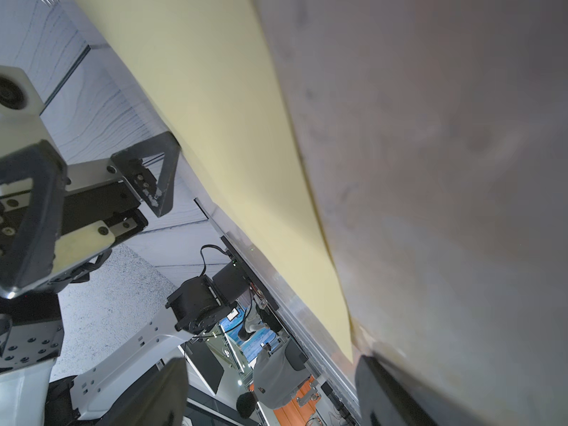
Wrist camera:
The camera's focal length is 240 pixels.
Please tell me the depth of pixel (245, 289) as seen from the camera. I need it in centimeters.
44.9

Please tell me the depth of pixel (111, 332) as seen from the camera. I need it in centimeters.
66.5

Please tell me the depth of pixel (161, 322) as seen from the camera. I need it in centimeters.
40.1

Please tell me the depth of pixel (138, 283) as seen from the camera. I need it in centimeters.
67.1

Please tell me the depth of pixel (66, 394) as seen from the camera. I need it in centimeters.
34.8

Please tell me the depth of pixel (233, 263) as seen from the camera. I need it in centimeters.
46.3

